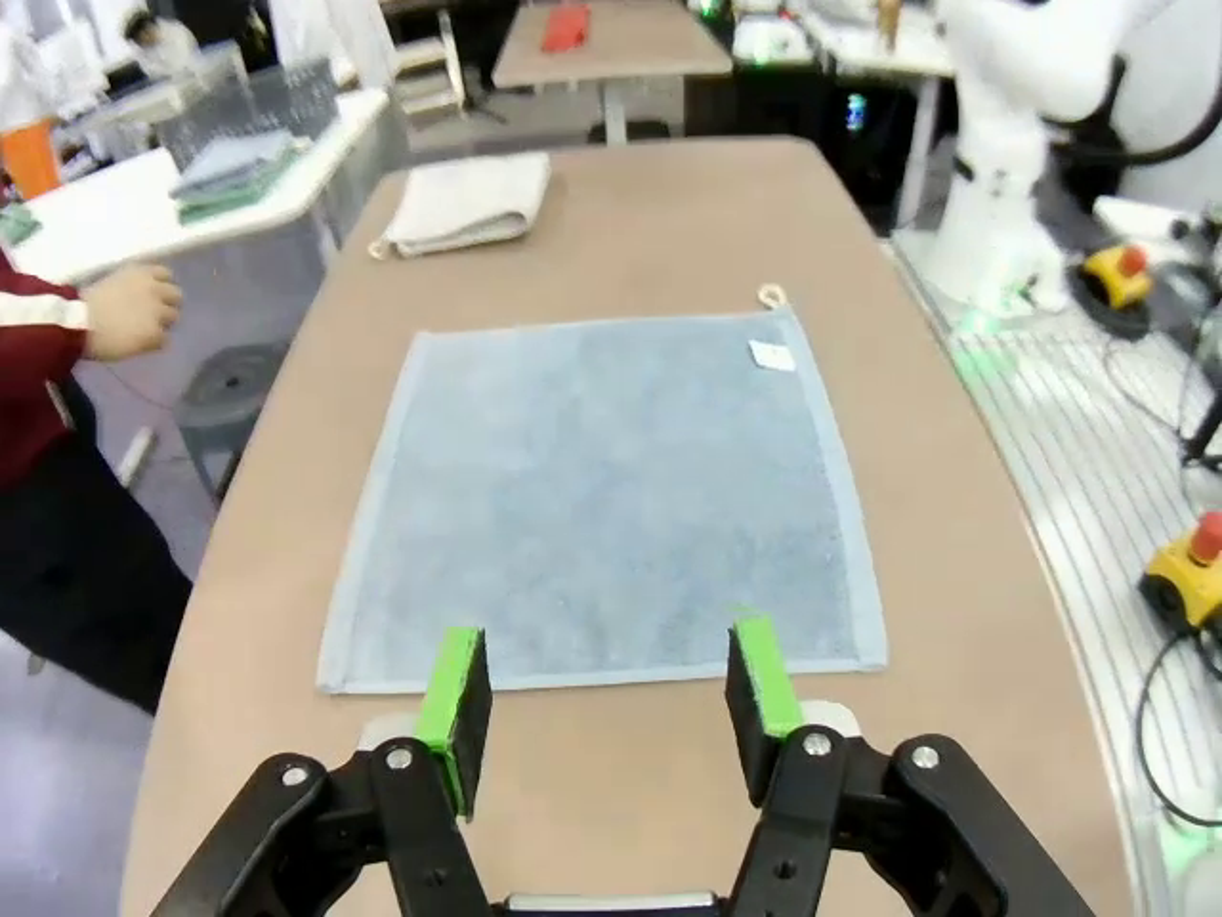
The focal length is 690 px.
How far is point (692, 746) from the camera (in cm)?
35.2
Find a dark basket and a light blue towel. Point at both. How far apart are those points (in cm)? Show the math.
Dark basket: at (281, 100), depth ≈ 97.7 cm
Light blue towel: at (587, 491), depth ≈ 47.2 cm
Difference across the image ≈ 84.8 cm
Depth difference = 97.7 − 47.2 = 50.5 cm
Straight-line distance = √(difference across the image² + depth difference²) = √(84.8² + 50.5²) = 98.7 cm
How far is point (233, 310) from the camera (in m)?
2.364
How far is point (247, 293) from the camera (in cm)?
243.4
